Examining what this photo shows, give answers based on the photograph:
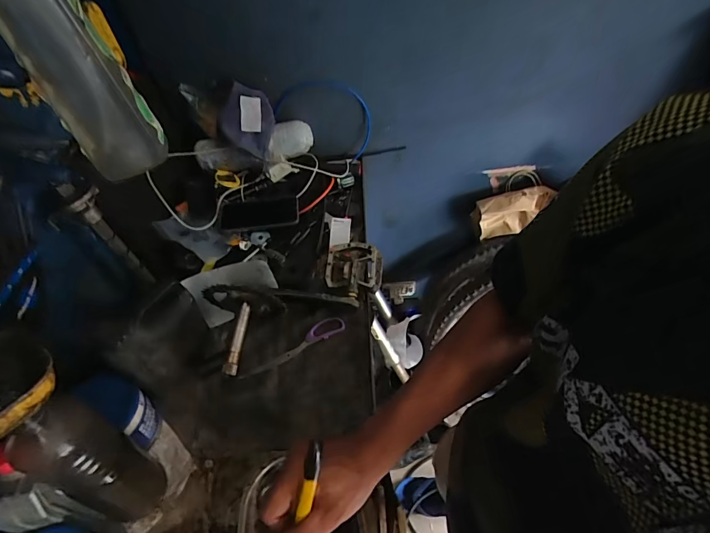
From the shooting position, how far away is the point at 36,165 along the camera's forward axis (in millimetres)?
406

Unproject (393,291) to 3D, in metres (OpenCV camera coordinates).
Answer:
(0.133, 0.086, 1.384)

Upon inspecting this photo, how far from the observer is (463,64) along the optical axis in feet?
2.713

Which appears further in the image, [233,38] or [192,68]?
[192,68]

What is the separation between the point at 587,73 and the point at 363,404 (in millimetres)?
789

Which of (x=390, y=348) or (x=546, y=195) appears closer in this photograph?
(x=546, y=195)

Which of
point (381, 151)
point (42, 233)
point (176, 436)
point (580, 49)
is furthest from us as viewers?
point (381, 151)

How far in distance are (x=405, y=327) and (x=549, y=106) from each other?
27.16 inches

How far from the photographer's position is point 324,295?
0.683m

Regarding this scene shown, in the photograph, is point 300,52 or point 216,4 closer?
point 216,4

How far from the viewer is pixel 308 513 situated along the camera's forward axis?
357 millimetres

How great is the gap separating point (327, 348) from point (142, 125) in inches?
17.71

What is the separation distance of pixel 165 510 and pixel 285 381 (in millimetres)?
228

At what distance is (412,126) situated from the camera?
94.2 centimetres

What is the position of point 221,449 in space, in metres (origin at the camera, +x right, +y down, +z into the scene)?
(-0.195, 0.267, 0.581)

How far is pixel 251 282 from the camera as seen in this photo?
27.95 inches

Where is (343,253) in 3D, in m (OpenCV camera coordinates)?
(-0.022, -0.025, 0.756)

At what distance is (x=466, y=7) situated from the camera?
709 millimetres

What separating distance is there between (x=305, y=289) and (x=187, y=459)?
31.2 centimetres

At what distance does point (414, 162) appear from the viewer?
1002mm

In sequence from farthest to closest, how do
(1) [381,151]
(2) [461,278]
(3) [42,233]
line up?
(2) [461,278], (1) [381,151], (3) [42,233]

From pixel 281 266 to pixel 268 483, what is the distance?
34.7cm

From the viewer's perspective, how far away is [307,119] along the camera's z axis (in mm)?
961
